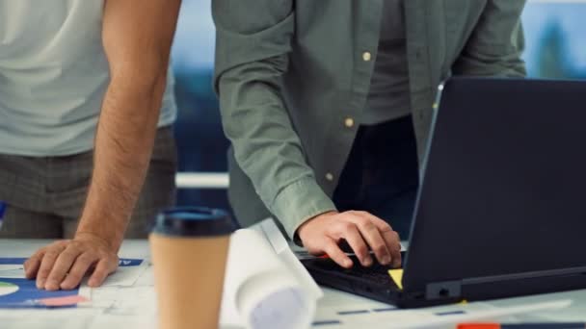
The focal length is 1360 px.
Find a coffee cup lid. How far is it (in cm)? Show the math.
Pixel: (194, 222)
Edge pixels: (155, 222), (233, 222)
Size in the image = 233 − 155 = 78 px
True size ≈ 9.0 cm
Depth = focal length × true size / size in the image = 1360 × 9.0 / 78 = 156.9 cm
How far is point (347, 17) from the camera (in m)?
2.28
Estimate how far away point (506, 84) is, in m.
1.69
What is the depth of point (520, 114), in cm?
171.0
